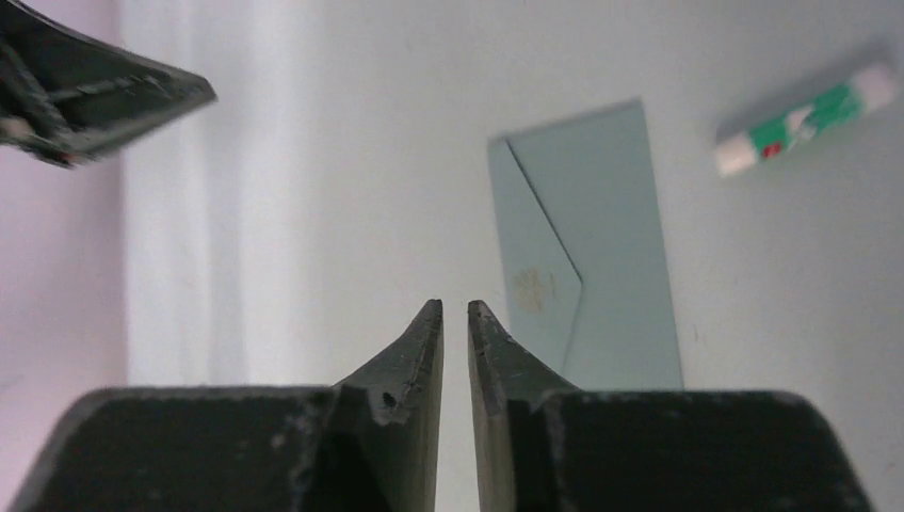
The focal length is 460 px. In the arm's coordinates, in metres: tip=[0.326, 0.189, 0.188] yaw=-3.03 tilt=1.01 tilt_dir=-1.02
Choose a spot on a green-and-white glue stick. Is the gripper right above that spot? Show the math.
Green-and-white glue stick: at (855, 98)
Spot straight below the gripper: (609, 282)
Gap right in the picture ≈ 0.120 m
Gap up in the picture ≈ 0.093 m
Picture right, in the arm's axes = (cos(yaw), sin(yaw)) = (cos(-3.03), sin(-3.03)) = (-0.994, -0.111)
Picture up, in the arm's axes = (-sin(yaw), cos(yaw)) = (0.111, -0.994)
Move = gap right × picture right + gap up × picture up = 0.120 × (-0.994, -0.111) + 0.093 × (0.111, -0.994) = (-0.109, -0.106) m
Target = tip + move = (0.326, 0.189) + (-0.109, -0.106) = (0.217, 0.083) m
Distance to move = √((-0.109)² + (-0.106)²) = 0.152 m
Lined up (within 0.02 m)? 0.152 ≥ 0.02, so no
